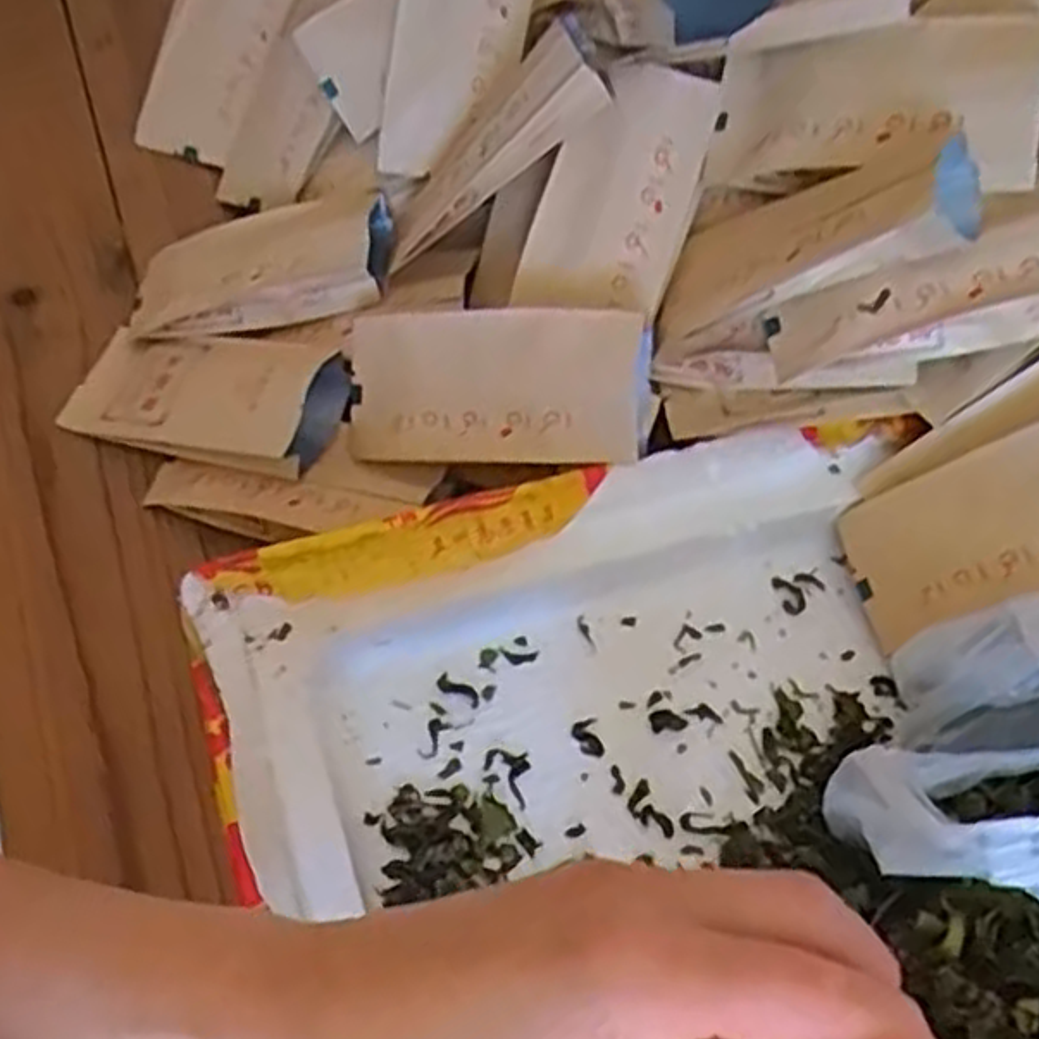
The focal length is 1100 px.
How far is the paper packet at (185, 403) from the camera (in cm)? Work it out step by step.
Opposite edges: (86, 373), (341, 419)
Physical size ≈ 10.0 cm
Size in the image = √((341 − 86)² + (419 − 373)²) = 259 px
Depth = focal length × physical size / size in the image = 1100 × 10.0 / 259 = 42.5 cm
